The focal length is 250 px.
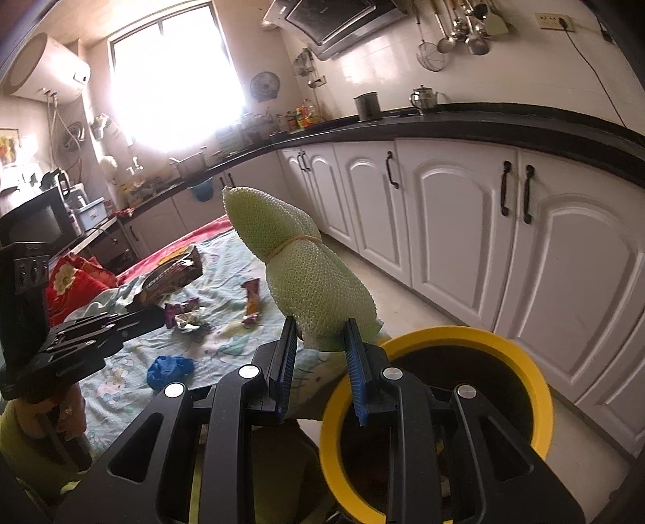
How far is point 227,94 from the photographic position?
1764 mm

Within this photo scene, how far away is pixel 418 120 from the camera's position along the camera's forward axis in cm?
54.5

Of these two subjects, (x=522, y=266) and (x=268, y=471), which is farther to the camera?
(x=522, y=266)

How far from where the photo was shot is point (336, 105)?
66.40 inches

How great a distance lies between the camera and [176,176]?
1.850m

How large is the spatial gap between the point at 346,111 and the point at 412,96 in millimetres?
880

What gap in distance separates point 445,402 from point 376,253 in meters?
1.093

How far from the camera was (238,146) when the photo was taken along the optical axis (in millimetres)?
1970

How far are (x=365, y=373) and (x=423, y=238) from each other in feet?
2.569

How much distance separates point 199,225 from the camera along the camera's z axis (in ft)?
5.341

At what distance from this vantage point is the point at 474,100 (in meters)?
0.759

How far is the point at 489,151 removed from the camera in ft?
1.327

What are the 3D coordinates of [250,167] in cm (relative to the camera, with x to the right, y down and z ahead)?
(-50.6, -70.3, 165.2)

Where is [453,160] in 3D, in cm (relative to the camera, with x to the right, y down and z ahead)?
(33.2, -26.0, 51.3)

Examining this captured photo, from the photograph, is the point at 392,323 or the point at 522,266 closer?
the point at 522,266

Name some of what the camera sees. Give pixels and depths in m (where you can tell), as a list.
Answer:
- yellow-rimmed bin (536, 387)
- blue crumpled scrap (169, 369): 0.262 m
- pale green foam net sleeve (306, 270)

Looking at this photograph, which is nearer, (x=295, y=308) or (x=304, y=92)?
(x=295, y=308)

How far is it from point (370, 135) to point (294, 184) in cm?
103.0
